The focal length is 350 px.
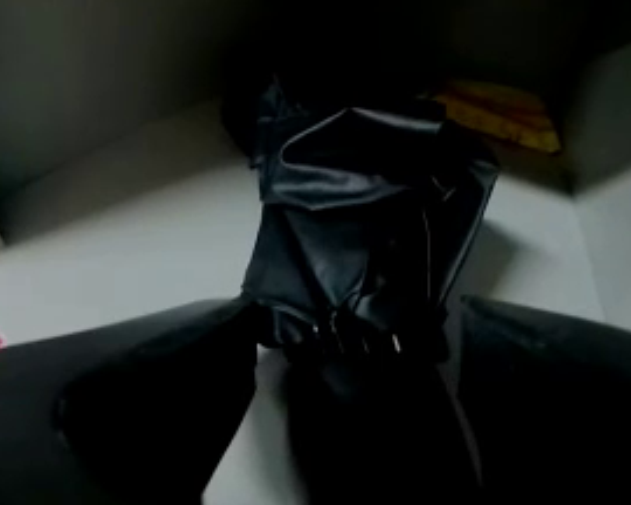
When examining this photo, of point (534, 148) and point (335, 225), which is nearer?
point (335, 225)

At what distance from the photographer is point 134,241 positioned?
0.15 meters

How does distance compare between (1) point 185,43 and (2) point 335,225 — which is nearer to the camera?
(2) point 335,225

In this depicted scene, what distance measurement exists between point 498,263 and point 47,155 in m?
0.23

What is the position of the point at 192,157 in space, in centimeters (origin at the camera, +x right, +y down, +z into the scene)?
(-7.1, -5.0, 19.4)

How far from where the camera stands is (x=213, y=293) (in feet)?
0.47

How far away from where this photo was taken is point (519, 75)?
0.29 meters

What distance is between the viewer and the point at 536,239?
0.19 meters

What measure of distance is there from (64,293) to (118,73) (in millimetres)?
112

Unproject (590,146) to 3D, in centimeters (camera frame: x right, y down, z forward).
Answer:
(19.7, -6.3, 20.2)

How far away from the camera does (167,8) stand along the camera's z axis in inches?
6.24

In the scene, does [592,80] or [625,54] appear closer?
[625,54]

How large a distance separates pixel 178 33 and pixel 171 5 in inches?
0.76

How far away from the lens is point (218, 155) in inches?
7.85

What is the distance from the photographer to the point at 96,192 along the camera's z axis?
6.49 inches

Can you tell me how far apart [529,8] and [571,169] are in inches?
6.53

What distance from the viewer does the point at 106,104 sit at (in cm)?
16.6
